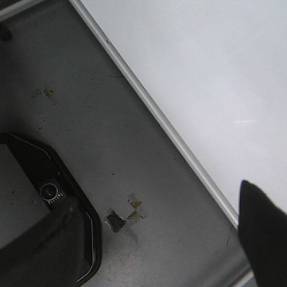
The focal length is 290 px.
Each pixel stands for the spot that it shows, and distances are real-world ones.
* **the spot at pixel (216,38)–the spot at pixel (220,155) distance:** 15 centimetres.
* **dist the spot at pixel (245,208) to the spot at pixel (197,65):** 28 centimetres.
* **the black-edged block at (52,191) camera range:** 88 centimetres.
* **depth to the spot at pixel (192,190):** 109 centimetres.
